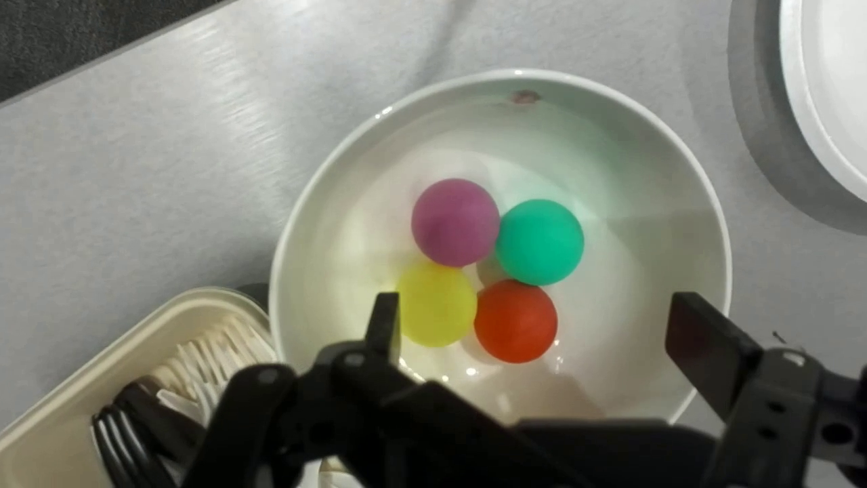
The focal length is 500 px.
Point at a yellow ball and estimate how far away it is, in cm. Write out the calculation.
Pixel: (435, 289)
Edges: (436, 263), (436, 346)
Apparent size = 346 − 263 = 83 px
Real size ≈ 3.8 cm
Distance from the camera = focal length × real size / apparent size = 500 × 3.8 / 83 = 22.9 cm
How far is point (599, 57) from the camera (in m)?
0.238
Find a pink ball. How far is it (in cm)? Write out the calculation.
Pixel: (456, 214)
Edges: (455, 178), (455, 266)
Apparent size = 266 − 178 = 88 px
Real size ≈ 3.9 cm
Distance from the camera = focal length × real size / apparent size = 500 × 3.9 / 88 = 22.2 cm
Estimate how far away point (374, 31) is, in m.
0.227
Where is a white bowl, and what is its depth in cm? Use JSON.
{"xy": [528, 131], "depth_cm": 21.3}
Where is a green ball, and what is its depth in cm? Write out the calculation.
Pixel: (540, 241)
Edges: (499, 233), (583, 252)
Apparent size = √((583 − 499)² + (252 − 233)²) = 86 px
Real size ≈ 3.7 cm
Distance from the camera = focal length × real size / apparent size = 500 × 3.7 / 86 = 21.5 cm
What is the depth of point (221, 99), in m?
0.229
